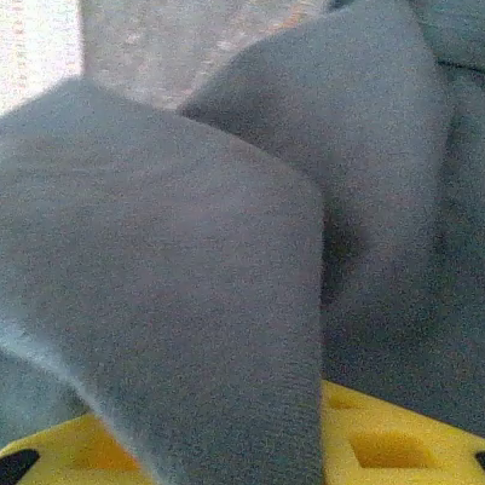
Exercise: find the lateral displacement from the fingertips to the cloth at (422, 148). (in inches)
Right by 2.3 in.

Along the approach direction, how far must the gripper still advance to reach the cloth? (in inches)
Approx. 3.5 in.

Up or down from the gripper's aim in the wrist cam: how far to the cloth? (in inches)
Up by 0.9 in.

